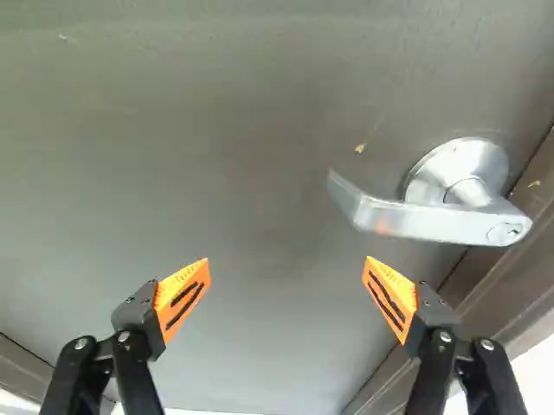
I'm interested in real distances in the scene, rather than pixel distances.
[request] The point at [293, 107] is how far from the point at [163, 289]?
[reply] ~16.1 cm
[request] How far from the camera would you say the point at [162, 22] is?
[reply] ~13.6 cm
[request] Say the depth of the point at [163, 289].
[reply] ~13.4 cm
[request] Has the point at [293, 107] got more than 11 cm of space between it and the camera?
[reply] Yes
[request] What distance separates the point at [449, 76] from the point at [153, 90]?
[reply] ~22.2 cm
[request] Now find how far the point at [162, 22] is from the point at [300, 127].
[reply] ~11.7 cm
